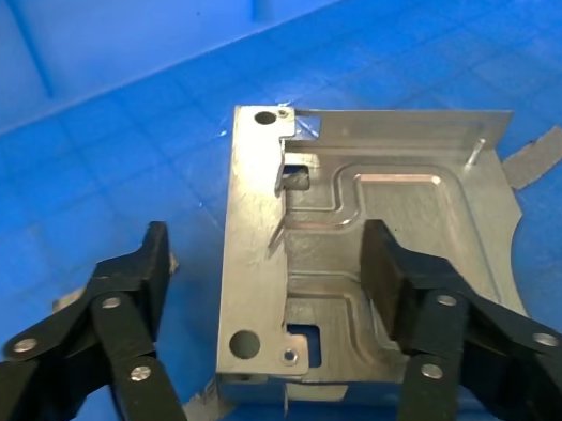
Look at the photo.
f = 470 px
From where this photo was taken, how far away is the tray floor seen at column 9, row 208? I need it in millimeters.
303 millimeters

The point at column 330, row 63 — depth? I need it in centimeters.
42.0 centimeters

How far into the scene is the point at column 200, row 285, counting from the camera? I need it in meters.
0.268 meters

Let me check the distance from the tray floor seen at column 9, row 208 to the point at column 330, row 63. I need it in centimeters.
28.8 centimeters

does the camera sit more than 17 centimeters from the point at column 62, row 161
yes

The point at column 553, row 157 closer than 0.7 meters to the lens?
yes

